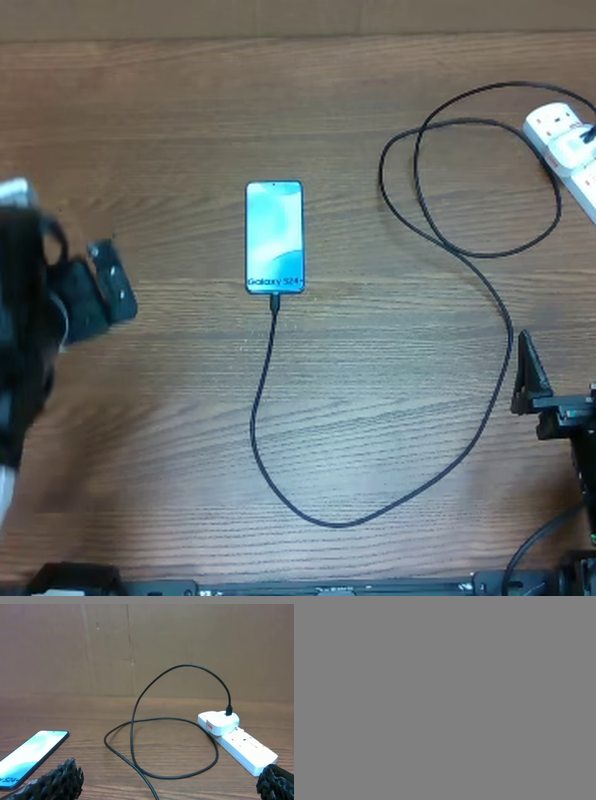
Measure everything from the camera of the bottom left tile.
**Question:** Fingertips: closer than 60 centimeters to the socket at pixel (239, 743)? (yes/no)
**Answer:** Yes.

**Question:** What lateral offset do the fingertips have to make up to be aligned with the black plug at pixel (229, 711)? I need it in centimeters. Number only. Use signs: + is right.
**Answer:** 11.5

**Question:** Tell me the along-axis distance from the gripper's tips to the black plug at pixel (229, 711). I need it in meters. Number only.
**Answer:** 0.285

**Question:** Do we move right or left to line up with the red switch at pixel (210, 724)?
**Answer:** right

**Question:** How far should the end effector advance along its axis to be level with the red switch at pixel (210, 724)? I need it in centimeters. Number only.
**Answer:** 27.3

